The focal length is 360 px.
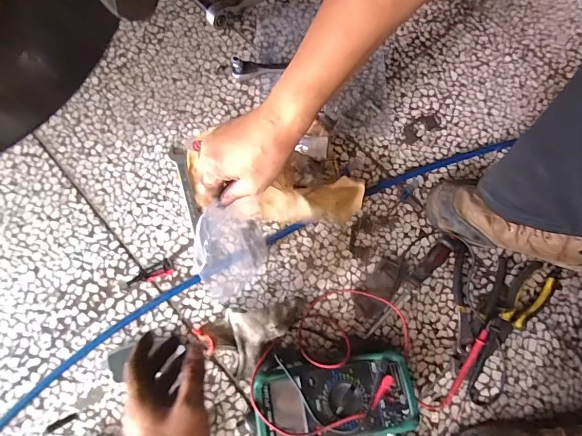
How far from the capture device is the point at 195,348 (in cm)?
34.0

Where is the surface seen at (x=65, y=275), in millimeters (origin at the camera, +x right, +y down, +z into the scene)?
(-338, 86, 540)

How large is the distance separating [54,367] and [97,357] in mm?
60

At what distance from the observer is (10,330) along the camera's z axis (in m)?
0.516

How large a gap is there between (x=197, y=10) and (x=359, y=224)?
1.661 feet

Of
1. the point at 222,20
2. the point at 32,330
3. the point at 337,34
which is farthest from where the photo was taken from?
the point at 222,20

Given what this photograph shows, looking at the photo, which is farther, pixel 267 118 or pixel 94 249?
pixel 94 249

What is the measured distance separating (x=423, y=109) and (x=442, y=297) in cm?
33.0

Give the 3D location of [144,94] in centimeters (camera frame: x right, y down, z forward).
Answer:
(-25.7, -21.8, 63.4)

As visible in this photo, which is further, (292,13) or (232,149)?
(292,13)

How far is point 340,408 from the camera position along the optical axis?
44.3 cm

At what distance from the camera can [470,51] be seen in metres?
0.686

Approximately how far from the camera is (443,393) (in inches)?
20.21

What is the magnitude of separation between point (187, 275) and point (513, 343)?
498 millimetres

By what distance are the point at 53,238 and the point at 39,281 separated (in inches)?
2.63

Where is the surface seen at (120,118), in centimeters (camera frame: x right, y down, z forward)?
(-29.3, -17.1, 61.9)

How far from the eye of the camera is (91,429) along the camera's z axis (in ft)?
1.586

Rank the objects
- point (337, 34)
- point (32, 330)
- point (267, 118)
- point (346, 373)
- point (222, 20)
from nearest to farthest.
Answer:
point (337, 34), point (267, 118), point (346, 373), point (32, 330), point (222, 20)

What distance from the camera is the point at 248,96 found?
641mm

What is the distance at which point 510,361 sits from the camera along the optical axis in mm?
531

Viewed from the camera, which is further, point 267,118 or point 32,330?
point 32,330

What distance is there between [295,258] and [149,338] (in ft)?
0.828

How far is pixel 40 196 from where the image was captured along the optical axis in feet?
1.878
